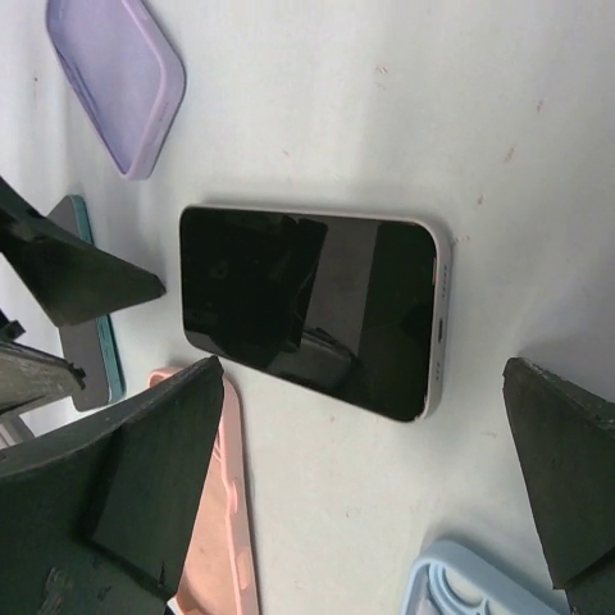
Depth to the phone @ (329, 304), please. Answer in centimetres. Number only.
18.9
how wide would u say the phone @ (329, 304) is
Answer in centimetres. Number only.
6.9
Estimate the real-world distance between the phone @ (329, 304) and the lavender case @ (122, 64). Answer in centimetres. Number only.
19.7
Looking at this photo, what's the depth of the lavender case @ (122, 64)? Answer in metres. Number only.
0.271
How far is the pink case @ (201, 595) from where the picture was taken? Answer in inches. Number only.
11.5
